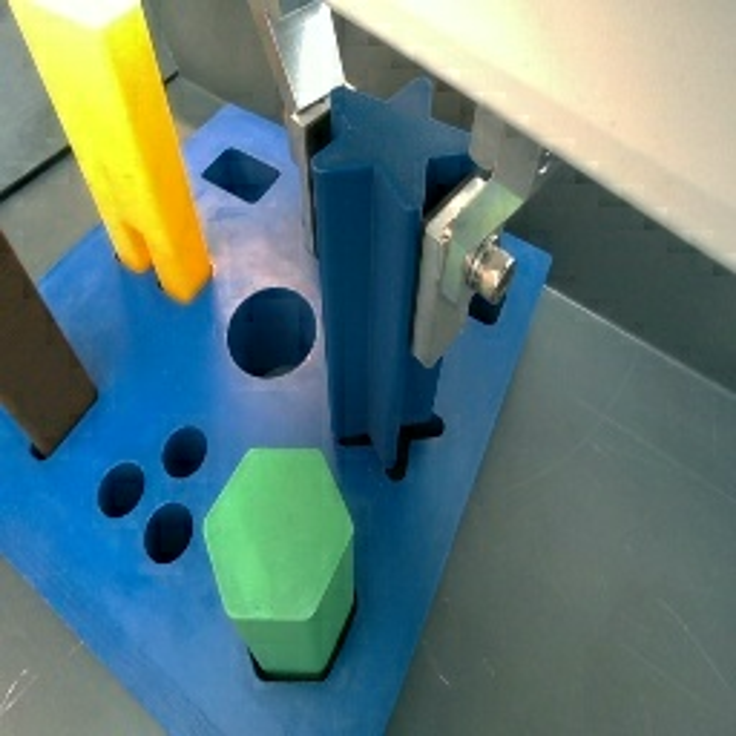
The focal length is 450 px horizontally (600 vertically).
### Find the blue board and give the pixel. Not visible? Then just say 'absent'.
[418, 524]

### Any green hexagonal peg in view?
Yes

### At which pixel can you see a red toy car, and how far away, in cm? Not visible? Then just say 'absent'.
absent

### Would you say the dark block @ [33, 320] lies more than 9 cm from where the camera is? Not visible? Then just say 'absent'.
Yes

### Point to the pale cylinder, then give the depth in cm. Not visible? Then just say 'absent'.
absent

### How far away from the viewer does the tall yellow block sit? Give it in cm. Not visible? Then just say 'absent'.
17.5 cm

